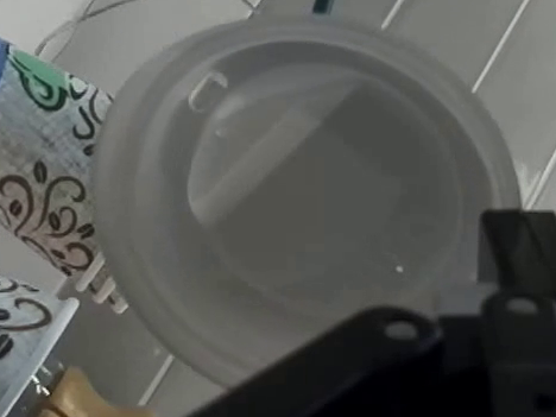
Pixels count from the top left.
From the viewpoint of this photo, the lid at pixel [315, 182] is 19.8cm away.
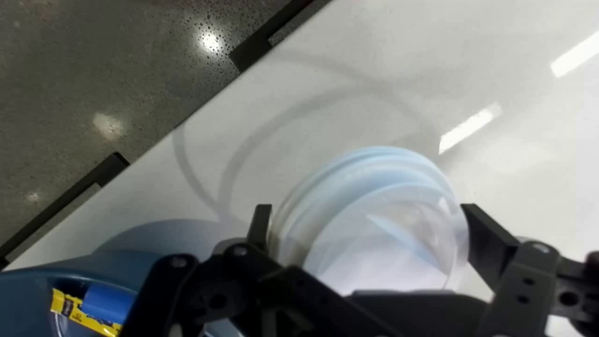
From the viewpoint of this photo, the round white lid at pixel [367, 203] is 12.8cm away.
